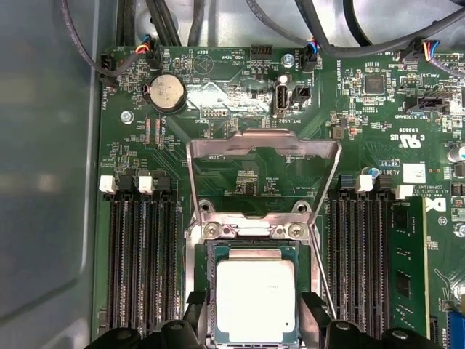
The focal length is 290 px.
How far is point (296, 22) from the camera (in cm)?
18.7
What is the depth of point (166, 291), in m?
0.161
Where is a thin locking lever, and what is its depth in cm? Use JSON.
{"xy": [325, 279], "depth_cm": 15.2}
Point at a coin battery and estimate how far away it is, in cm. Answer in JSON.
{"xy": [166, 91], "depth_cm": 16.4}
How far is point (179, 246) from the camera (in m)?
0.163
